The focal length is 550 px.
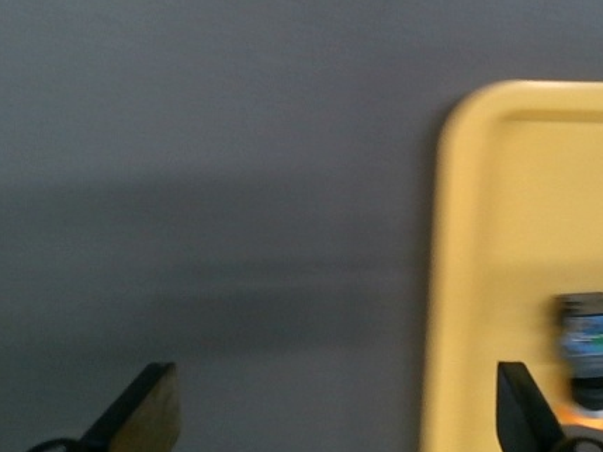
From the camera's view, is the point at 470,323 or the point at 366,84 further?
the point at 470,323

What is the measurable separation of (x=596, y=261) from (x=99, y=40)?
30.9 centimetres

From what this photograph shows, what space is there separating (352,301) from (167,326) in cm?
11.5

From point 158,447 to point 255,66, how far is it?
20.6 cm

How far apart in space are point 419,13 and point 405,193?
0.323ft

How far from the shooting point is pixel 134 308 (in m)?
0.349

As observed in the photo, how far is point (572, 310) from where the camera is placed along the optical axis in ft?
0.969

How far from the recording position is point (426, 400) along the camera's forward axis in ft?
1.137

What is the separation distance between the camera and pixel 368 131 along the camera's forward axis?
0.977 ft

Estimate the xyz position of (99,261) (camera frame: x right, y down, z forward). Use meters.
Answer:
(-0.120, 0.021, 0.342)

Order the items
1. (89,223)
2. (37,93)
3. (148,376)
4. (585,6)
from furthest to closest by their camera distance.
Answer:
(89,223), (37,93), (585,6), (148,376)

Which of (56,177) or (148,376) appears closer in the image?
(148,376)

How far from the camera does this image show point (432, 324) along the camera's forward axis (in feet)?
1.083

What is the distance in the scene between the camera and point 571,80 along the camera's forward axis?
276 millimetres

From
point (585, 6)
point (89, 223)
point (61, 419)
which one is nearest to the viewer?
point (585, 6)

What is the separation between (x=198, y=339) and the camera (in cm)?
35.1

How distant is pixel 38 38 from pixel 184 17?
8.2cm

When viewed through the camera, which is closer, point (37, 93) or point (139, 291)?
point (37, 93)

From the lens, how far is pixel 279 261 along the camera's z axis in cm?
32.9

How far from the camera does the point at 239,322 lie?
1.130 ft

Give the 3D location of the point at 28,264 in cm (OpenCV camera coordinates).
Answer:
(-16.3, 2.3, 34.8)

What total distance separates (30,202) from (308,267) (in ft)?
0.548

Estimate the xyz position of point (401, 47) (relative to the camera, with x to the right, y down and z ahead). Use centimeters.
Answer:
(5.3, -9.6, 28.2)
